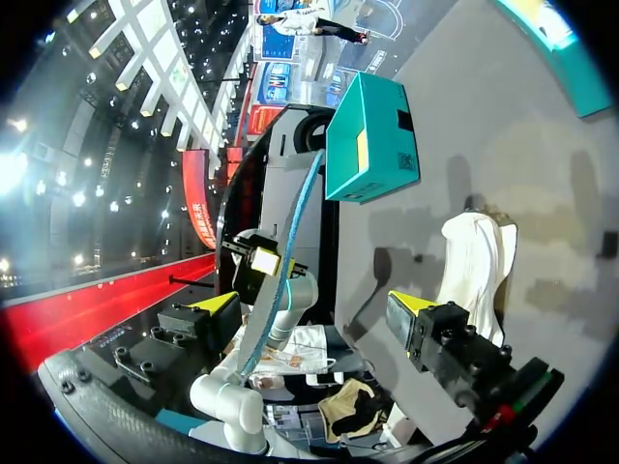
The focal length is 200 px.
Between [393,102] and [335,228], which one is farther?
[335,228]

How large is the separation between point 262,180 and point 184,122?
5375mm

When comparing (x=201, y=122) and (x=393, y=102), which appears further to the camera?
(x=201, y=122)

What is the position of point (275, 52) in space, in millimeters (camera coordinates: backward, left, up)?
(-5081, 1305, 5743)

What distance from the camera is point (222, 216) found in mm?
2534

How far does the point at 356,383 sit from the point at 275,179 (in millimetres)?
2579

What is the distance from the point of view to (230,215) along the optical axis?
8.503 ft

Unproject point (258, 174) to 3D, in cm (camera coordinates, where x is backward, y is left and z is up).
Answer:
(-268.1, 75.1, 65.7)

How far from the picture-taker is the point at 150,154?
174.78 inches

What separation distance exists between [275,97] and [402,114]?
703.6cm

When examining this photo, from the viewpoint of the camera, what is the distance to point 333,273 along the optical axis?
281.8 centimetres

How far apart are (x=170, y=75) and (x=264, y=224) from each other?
631.3 cm

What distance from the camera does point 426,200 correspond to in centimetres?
40.8

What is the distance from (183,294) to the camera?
5787 millimetres

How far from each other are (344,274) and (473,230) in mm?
765

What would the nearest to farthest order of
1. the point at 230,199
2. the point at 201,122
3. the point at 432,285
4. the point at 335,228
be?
the point at 432,285
the point at 230,199
the point at 335,228
the point at 201,122

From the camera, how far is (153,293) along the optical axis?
460.0 cm

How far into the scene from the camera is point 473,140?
0.260 meters

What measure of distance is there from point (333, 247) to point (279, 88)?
6.128 meters

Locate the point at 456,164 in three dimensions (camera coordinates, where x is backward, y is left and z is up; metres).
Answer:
(-0.312, -0.271, 0.110)

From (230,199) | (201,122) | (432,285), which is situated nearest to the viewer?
(432,285)

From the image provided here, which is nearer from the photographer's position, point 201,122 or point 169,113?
point 169,113

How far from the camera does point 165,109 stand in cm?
454.9
